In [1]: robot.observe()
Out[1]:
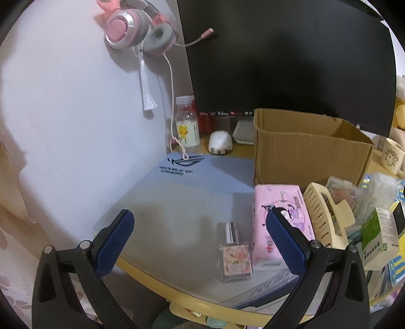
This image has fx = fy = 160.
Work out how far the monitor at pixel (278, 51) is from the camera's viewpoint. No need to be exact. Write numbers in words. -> two hundred twenty-nine millimetres
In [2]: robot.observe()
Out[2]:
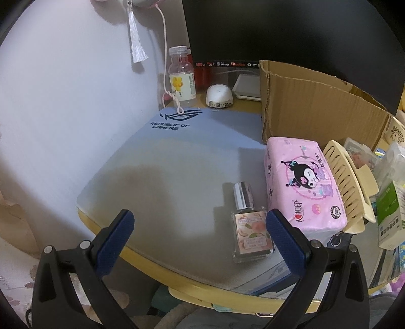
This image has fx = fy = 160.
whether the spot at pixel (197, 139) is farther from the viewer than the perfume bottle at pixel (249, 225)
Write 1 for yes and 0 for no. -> 1
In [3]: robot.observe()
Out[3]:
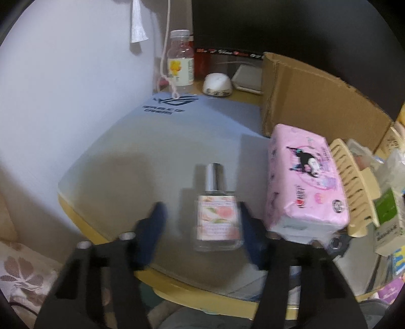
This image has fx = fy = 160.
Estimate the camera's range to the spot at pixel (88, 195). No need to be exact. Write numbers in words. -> one hundred thirty-seven millimetres
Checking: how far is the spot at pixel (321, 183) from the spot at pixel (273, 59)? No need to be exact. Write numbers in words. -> two hundred fifty-five millimetres
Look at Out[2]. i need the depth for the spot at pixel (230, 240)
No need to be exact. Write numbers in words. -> one hundred twenty-six millimetres
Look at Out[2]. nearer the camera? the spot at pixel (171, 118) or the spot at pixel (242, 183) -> the spot at pixel (242, 183)
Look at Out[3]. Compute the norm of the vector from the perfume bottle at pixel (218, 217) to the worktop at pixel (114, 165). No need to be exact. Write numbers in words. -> one hundred thirty-nine millimetres
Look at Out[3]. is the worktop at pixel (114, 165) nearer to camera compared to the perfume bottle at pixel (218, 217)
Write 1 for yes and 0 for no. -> 0
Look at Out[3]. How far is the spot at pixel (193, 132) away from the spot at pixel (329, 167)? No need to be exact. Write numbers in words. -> one hundred sixty-eight millimetres
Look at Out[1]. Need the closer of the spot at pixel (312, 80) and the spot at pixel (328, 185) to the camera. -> the spot at pixel (328, 185)
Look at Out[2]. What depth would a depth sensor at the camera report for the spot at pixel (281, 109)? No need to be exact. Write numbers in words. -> one hundred sixty-six millimetres
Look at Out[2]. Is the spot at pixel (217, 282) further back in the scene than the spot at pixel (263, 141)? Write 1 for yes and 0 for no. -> 0
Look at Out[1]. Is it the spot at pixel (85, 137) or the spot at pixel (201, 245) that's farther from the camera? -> the spot at pixel (85, 137)
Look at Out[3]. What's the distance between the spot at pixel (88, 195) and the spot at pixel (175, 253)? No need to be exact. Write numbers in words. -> one hundred thirteen millimetres
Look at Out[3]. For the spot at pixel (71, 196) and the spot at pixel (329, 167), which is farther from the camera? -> the spot at pixel (71, 196)
